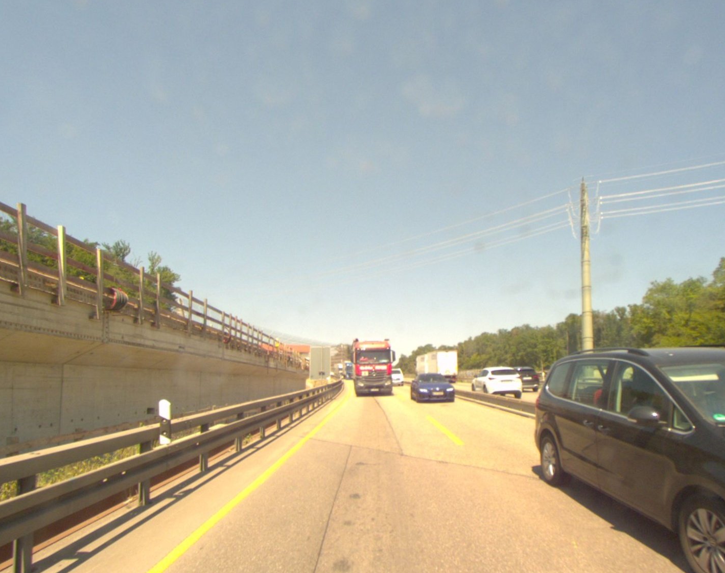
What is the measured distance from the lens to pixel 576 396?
5.18m

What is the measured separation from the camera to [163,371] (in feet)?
57.3

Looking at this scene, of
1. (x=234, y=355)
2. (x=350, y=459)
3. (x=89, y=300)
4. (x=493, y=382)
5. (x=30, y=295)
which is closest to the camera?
(x=350, y=459)

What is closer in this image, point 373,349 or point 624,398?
point 624,398

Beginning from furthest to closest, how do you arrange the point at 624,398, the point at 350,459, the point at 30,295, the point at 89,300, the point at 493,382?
the point at 493,382 > the point at 89,300 > the point at 30,295 > the point at 350,459 > the point at 624,398

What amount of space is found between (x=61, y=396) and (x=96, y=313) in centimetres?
241

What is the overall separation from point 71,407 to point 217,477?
6.75 metres

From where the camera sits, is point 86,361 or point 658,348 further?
point 658,348

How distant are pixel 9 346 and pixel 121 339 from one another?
141 inches

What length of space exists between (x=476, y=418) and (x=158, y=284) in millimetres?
11039

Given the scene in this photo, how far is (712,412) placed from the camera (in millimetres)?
5037

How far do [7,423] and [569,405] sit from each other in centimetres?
1108

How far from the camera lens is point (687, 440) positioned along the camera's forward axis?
141 inches

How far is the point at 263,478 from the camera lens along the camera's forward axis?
7264 mm

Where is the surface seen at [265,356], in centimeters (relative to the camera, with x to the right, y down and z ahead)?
(-653, 490, 3154)

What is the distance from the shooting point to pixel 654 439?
3792mm

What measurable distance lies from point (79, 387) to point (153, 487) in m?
8.85

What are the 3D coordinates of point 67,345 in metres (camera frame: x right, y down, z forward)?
(-6.53, 1.37, 10.48)

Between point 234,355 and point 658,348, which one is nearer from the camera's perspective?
point 234,355

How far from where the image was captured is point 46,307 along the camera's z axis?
992cm

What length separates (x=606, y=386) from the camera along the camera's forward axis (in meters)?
4.79

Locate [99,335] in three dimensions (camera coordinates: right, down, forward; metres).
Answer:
(-6.49, 1.28, 11.69)

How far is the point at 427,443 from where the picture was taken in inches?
402
